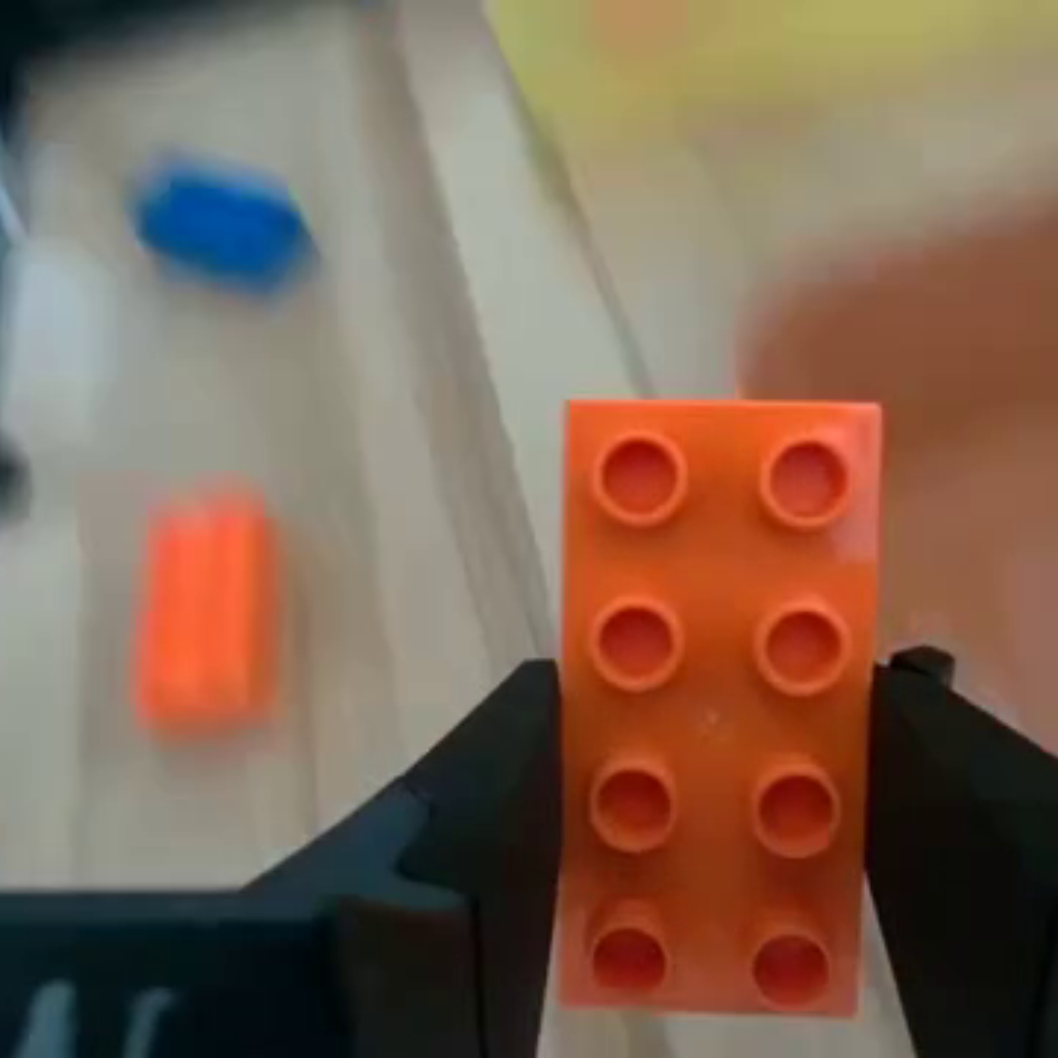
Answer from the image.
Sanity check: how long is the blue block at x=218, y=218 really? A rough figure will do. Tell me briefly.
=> 7 centimetres end to end.
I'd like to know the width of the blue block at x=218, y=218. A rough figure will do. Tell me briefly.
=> roughly 4 centimetres
